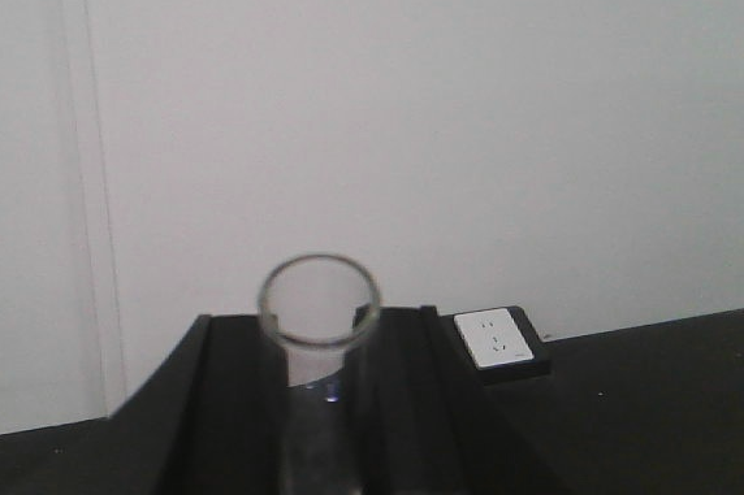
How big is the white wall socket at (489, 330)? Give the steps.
Real span ~ 8.4 cm
Opposite edges: (480, 310), (506, 364)
Span in the image = sqrt((506 - 480)**2 + (364 - 310)**2) = 60 px
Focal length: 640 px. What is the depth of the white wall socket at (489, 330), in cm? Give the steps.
Distance = focal length * real span / span in the image = 640 * 8.4 / 60 = 89.6 cm
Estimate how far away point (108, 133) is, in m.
0.740
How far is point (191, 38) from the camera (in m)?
0.747
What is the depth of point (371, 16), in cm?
80.3
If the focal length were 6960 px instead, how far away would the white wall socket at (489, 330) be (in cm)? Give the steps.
Distance = focal length * real span / span in the image = 6960 * 8.4 / 60 = 974.4 cm
